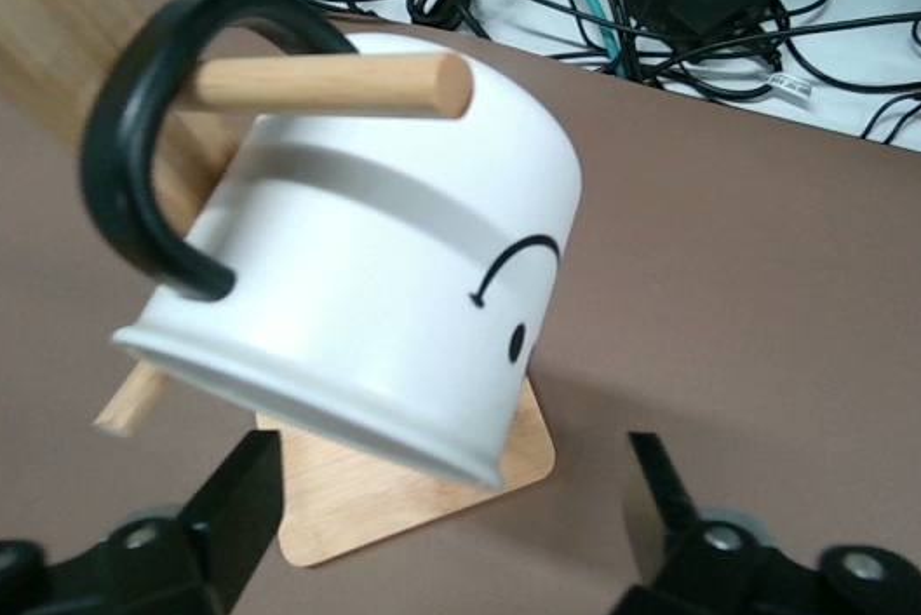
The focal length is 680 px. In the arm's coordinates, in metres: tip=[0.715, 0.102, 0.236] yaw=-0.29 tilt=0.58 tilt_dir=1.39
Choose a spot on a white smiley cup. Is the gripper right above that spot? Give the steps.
White smiley cup: at (356, 291)
Spot straight below the gripper: (452, 477)
Offset right in the image ≈ -0.013 m
Offset up in the image ≈ 0.029 m
Image right, in the arm's axes = (cos(yaw), sin(yaw)) = (cos(-0.29), sin(-0.29)) = (0.958, -0.286)
Image up, in the arm's axes = (-sin(yaw), cos(yaw)) = (0.286, 0.958)
Move = offset right × image right + offset up × image up = -0.013 × (0.958, -0.286) + 0.029 × (0.286, 0.958) = (-0.004, 0.032) m
Goal = tip + move = (0.715, 0.102) + (-0.004, 0.032) = (0.711, 0.134) m
Distance to move = √((-0.004)² + 0.032²) = 0.032 m
Lined up (within 0.02 m)? 0.032 ≥ 0.02, so no
